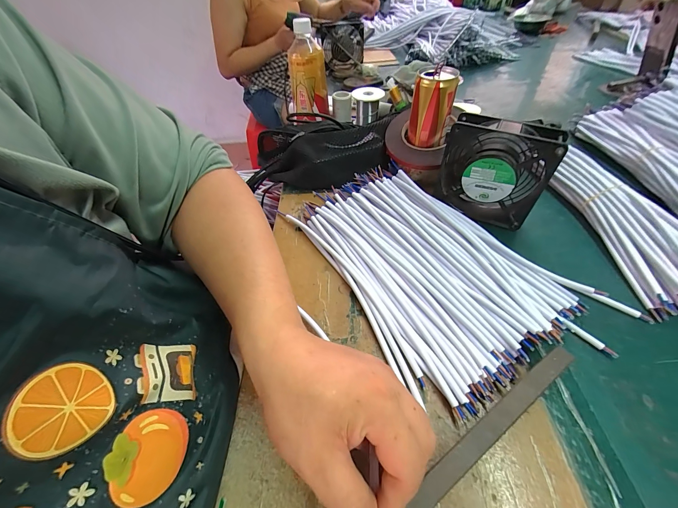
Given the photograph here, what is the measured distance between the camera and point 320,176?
0.460 metres

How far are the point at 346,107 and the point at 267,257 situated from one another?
45.4 centimetres

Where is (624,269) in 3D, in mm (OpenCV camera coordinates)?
(325, 17, 325)

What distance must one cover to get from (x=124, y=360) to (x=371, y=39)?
1.194 m

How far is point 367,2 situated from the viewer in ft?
3.454

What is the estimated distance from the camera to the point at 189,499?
18.4 centimetres

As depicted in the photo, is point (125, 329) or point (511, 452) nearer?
point (125, 329)

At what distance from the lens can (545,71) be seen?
104.6 centimetres

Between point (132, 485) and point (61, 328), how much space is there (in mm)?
103

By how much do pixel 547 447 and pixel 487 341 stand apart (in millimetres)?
84

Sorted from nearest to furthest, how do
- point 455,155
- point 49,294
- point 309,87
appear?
1. point 49,294
2. point 455,155
3. point 309,87

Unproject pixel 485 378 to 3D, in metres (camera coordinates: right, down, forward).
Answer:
(0.126, 0.107, 0.246)

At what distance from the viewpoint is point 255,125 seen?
4.220ft

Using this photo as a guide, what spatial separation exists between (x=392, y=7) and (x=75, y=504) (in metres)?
1.582

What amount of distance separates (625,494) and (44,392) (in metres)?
0.368

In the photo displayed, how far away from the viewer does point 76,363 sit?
0.524 feet

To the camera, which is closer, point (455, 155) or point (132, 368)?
point (132, 368)

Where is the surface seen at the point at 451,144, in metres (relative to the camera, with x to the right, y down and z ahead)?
(0.143, -0.139, 0.361)

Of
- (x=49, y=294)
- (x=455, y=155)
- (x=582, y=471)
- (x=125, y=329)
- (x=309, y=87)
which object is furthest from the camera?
(x=309, y=87)

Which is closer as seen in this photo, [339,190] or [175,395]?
[175,395]

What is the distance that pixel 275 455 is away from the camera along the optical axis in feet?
0.741

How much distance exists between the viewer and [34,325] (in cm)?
13.8

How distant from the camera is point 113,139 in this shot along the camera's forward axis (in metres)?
0.205
